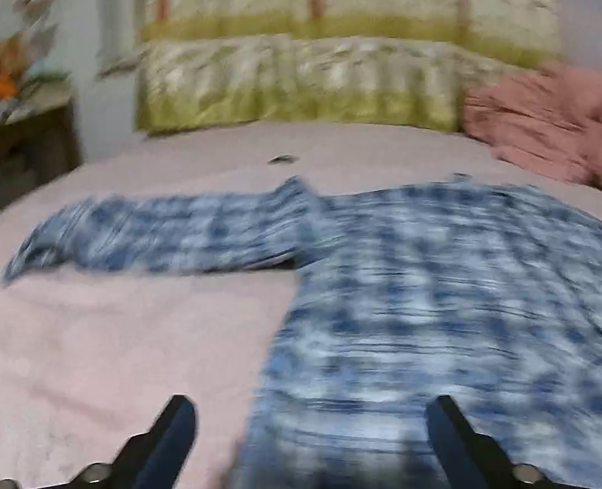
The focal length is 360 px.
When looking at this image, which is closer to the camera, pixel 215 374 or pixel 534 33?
pixel 215 374

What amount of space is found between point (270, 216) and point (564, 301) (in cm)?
34.2

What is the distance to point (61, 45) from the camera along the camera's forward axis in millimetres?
1193

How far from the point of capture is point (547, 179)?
0.768m

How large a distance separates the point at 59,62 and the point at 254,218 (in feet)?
5.115

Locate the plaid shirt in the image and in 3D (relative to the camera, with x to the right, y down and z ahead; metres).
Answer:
(460, 318), at (0.127, 0.056, 0.263)

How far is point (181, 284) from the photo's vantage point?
0.320 metres

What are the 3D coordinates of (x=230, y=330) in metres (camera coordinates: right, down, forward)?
(-0.053, 0.063, 0.259)

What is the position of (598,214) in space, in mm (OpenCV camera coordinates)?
(603, -92, 557)

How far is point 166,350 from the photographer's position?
9.40 inches

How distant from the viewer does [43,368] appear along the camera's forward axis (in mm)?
213

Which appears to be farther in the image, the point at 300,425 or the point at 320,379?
the point at 320,379

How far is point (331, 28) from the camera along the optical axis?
1.111m

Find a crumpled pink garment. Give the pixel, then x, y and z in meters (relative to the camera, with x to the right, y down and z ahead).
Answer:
(578, 124), at (0.789, -0.390, 0.786)

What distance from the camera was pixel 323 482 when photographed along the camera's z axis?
0.141 m

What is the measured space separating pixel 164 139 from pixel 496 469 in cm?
123.5

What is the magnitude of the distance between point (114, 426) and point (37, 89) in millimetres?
1532

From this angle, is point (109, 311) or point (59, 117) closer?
point (109, 311)

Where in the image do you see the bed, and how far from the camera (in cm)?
[19,377], 20.1 cm

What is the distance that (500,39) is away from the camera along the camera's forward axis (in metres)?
1.021
